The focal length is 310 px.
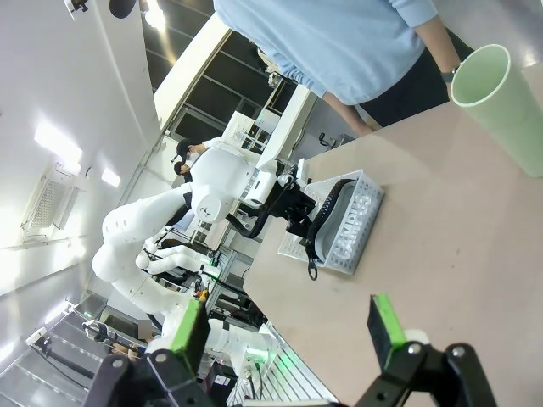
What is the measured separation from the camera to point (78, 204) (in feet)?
11.720

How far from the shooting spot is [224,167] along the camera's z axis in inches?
25.82

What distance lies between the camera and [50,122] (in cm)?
225.0

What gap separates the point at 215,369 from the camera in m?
2.093

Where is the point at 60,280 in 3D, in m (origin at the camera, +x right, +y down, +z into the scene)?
(-3.145, 1.032, 3.690)

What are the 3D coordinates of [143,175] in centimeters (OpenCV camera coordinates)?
(-245.8, -68.4, 545.6)

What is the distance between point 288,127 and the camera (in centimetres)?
207.0

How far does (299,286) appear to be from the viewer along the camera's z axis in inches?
30.73

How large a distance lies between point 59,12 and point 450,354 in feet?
9.162

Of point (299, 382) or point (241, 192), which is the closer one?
point (241, 192)

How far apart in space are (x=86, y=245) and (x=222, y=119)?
3.439 m

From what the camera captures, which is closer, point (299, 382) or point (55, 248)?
point (299, 382)

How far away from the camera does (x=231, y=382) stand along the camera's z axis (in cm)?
200.6

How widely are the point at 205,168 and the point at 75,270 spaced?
4769 mm

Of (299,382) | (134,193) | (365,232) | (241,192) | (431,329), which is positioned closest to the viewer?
(431,329)

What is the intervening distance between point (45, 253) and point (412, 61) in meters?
4.043

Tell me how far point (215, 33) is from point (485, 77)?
5.643 metres

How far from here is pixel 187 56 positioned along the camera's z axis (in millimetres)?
4840

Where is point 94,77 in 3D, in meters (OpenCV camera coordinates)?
(-1.898, -1.424, 2.656)

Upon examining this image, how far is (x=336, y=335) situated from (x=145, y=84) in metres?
4.648

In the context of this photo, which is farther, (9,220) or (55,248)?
(55,248)

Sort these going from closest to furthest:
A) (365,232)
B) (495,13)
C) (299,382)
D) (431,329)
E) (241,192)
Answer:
(431,329) → (365,232) → (241,192) → (299,382) → (495,13)

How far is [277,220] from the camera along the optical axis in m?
1.243
